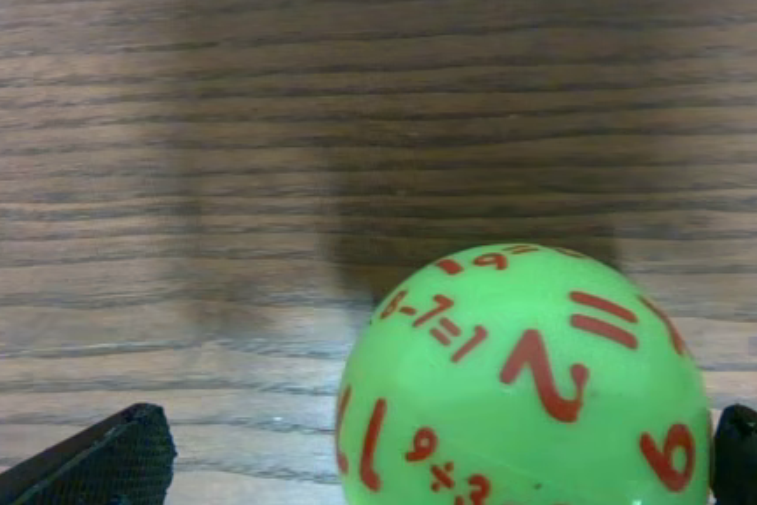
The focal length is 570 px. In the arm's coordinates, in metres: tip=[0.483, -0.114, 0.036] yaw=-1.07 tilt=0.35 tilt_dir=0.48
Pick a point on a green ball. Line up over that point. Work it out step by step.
Green ball: pixel (524, 409)
Spot straight below the gripper: (425, 437)
Error right in the image ~ 0.013 m
Error up in the image ~ 0.012 m
Image right, in the arm's axes = (cos(yaw), sin(yaw)) = (cos(-1.07), sin(-1.07)) = (0.480, -0.877)
Image up, in the arm's axes = (-sin(yaw), cos(yaw)) = (0.877, 0.480)
Move = error right * image right + error up * image up = 0.013 * (0.480, -0.877) + 0.012 * (0.877, 0.480) = (0.017, -0.006) m
Target = tip + move = (0.483, -0.114) + (0.017, -0.006) = (0.500, -0.120) m
Length of the move = sqrt(0.017**2 + (-0.006)**2) = 0.018 m
Lined up to begin with (within 0.02 m)? 0.018 < 0.02, so yes
